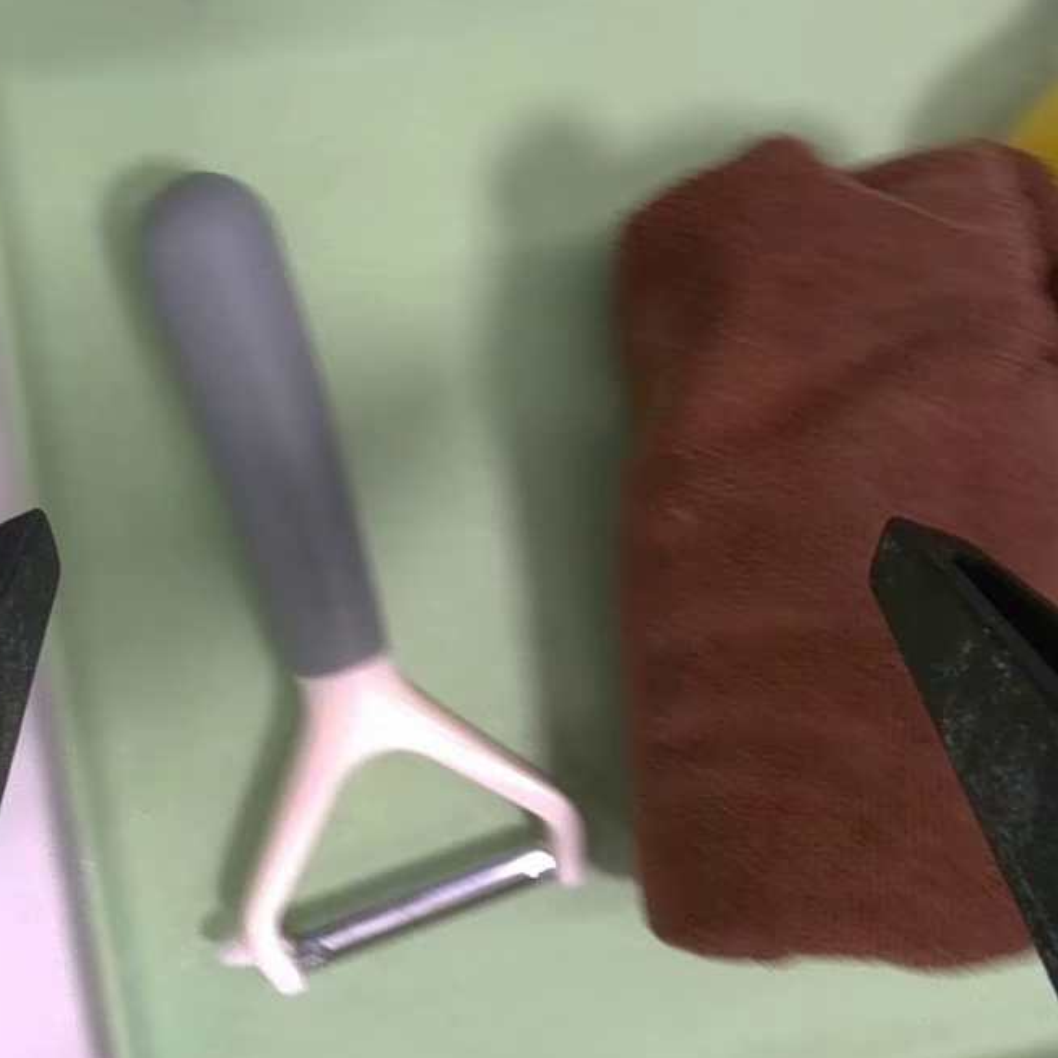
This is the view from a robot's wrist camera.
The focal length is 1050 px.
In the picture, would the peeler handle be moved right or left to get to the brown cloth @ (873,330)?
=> Right
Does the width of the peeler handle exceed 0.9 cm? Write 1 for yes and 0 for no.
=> 1
